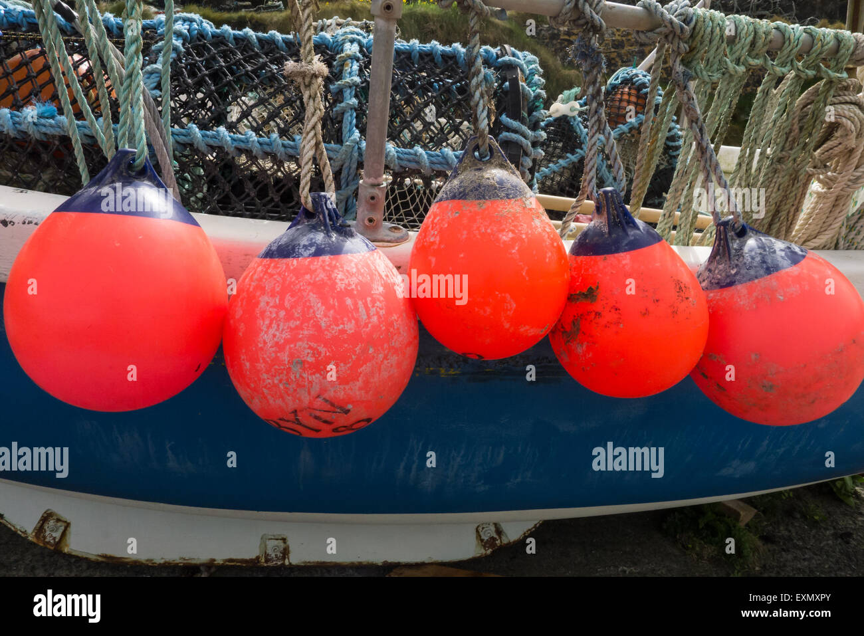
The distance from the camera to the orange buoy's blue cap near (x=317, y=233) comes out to 4.9 feet.
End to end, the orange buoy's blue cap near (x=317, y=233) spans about 0.6 feet.
